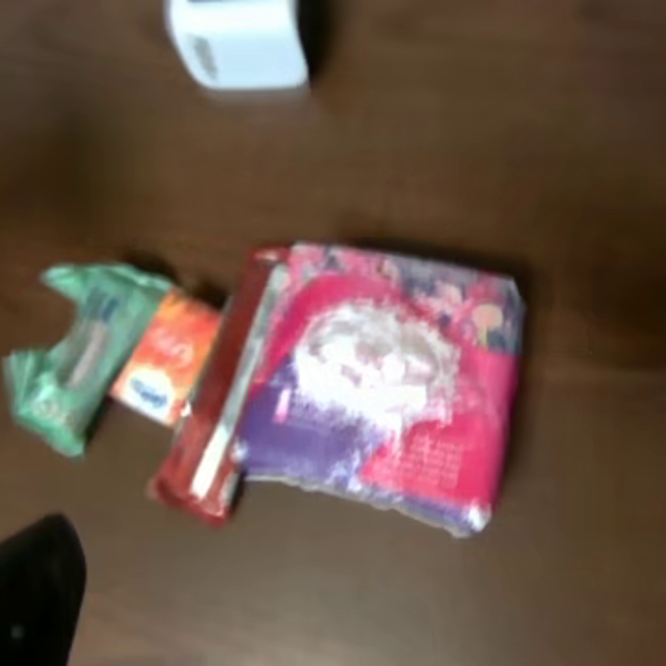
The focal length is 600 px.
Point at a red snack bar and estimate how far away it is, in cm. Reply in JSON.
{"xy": [195, 481], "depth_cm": 33.3}
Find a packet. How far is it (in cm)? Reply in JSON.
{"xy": [60, 378], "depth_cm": 36.0}
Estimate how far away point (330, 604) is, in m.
0.327
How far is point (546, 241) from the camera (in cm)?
37.7
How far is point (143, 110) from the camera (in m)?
0.479
